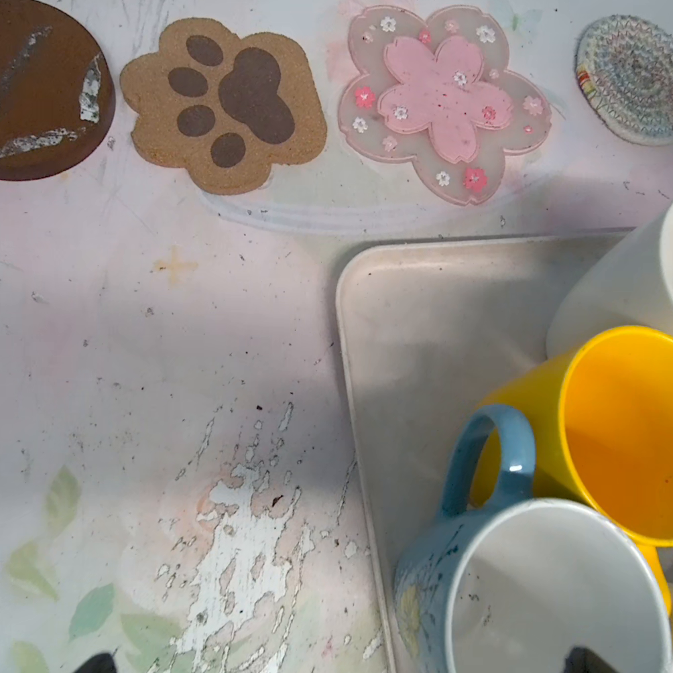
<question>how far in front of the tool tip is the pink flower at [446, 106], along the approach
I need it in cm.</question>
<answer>30.9</answer>
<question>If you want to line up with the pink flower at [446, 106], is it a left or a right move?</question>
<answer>right</answer>
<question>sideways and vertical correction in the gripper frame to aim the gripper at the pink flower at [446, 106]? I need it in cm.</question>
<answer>right: 7.9; up: 12.1</answer>
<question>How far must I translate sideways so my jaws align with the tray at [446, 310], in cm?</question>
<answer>right: 7.0</answer>
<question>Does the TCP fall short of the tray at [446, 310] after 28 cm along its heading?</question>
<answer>no</answer>
